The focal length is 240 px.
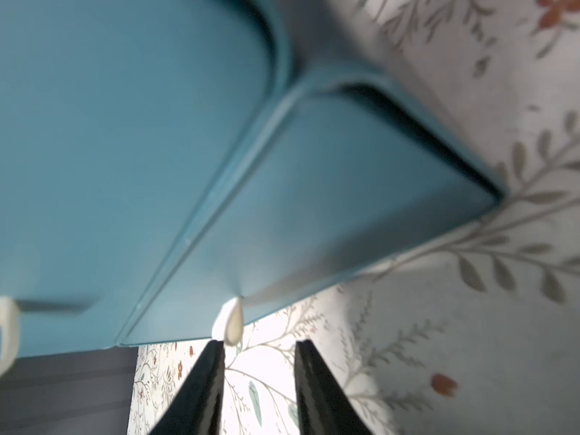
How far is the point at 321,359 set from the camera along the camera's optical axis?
84 millimetres

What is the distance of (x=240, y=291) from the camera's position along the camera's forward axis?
10.4 centimetres

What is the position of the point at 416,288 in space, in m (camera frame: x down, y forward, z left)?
(0.022, 0.088, -0.042)

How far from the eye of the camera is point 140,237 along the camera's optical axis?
0.174 feet

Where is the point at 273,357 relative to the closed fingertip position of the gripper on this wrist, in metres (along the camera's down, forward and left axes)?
(0.026, 0.046, 0.000)

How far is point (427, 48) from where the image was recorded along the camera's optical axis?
9.9 cm

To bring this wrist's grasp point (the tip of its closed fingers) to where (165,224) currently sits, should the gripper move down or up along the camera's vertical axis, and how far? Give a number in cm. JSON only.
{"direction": "up", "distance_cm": 4.8}

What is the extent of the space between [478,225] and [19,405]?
2.244 ft

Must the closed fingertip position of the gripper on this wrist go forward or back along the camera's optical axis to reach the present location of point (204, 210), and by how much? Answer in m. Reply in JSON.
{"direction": "back", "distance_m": 0.045}

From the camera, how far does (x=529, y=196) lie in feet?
0.235

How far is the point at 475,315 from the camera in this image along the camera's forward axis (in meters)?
0.076

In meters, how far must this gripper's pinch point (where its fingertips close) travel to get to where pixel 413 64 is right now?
0.122

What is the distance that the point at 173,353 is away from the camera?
0.946ft

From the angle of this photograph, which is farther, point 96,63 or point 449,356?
point 449,356

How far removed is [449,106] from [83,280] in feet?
0.413

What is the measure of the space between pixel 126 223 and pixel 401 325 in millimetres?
91

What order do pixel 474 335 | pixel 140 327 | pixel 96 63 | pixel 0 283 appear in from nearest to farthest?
pixel 96 63, pixel 0 283, pixel 474 335, pixel 140 327

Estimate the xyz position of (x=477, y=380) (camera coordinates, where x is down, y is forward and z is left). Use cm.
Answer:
(4.2, 7.4, -5.1)

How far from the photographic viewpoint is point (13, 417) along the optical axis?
37.2 centimetres

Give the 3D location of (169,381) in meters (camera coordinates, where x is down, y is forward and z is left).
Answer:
(0.187, 0.285, 0.149)

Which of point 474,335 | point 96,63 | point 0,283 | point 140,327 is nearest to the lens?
point 96,63

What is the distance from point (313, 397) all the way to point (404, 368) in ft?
0.107

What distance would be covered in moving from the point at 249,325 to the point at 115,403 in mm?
512

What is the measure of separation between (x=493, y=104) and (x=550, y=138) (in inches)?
0.67

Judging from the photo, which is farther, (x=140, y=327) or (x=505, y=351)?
(x=140, y=327)

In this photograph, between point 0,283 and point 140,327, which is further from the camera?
point 140,327

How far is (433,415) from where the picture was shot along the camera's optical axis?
0.262 ft
